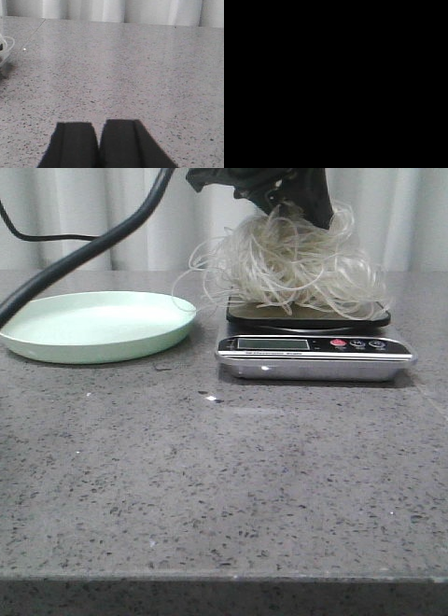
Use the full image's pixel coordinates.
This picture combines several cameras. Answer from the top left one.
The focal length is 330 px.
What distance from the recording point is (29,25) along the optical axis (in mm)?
634

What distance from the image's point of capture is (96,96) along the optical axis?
38.0cm

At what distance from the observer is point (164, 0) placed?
2.309 feet

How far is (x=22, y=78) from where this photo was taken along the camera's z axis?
1.348ft

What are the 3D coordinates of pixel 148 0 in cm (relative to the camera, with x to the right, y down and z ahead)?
(7.9, -18.0, 71.0)

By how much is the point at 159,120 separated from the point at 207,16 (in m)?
0.451

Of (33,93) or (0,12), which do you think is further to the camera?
(0,12)

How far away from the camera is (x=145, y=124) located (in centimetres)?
33.2

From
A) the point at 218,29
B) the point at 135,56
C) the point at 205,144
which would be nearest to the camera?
the point at 205,144

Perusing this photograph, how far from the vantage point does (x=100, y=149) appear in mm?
98

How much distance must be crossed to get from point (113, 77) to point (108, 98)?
61 mm

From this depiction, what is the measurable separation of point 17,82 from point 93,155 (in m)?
0.328

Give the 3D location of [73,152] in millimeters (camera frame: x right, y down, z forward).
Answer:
(-10, 18, 90)

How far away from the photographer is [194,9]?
70.0 cm

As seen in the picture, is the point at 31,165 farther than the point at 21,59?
No

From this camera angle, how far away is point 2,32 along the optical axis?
0.583 m

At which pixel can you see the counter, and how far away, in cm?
[180, 91], 40.5 cm

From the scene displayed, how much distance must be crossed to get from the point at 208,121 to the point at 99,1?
433 mm
